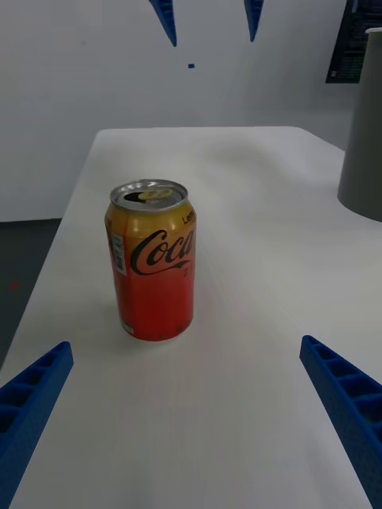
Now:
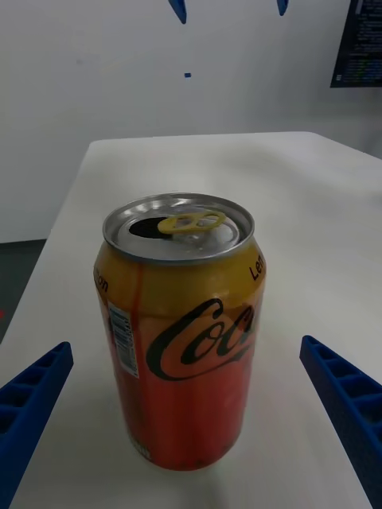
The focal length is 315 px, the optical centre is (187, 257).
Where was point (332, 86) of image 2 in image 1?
[327, 81]
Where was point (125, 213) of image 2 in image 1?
[121, 189]
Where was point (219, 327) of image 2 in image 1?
[165, 245]
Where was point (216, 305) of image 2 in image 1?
[163, 232]
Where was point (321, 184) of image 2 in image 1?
[292, 175]
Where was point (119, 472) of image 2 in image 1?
[115, 341]
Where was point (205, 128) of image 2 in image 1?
[207, 117]
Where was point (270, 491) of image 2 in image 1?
[200, 352]
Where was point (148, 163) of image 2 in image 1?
[148, 152]
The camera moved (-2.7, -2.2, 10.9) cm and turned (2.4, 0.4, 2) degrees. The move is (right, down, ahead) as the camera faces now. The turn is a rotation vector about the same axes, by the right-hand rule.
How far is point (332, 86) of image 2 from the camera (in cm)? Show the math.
Match in image 1: (327, 81)
Lens distortion: small
Without the rotation = (327, 81) rotated by (-2.4, -0.4, -2) degrees = (315, 94)
Parallax in x = 315 - 332 = -17 px
Pixels from centre = 315 - 187 = 128 px
Depth = (focal length × move right - pixels from centre × move ahead) / parallax = (315 × (-2.7) - 128 × 10.9) / (-17) = (-850.5 - 1395.2) / (-17) = -2245.7 / (-17) = 132.1 cm
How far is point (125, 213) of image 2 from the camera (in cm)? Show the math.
Match in image 1: (121, 189)
Lens distortion: small
Without the rotation = (121, 189) rotated by (-2.4, -0.4, -2) degrees = (117, 205)
Parallax in x = 117 - 125 = -8 px, too small to triangulate
Depth ≈ 12.8 cm
